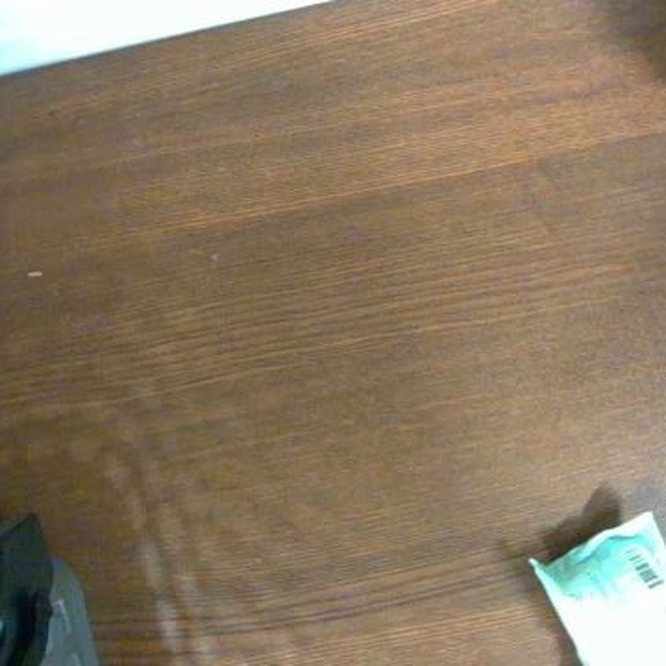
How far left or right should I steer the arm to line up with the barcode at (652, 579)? right by 170 millimeters
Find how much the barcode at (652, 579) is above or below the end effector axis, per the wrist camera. down by 204 millimeters
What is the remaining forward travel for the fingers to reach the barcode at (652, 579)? 173 millimeters
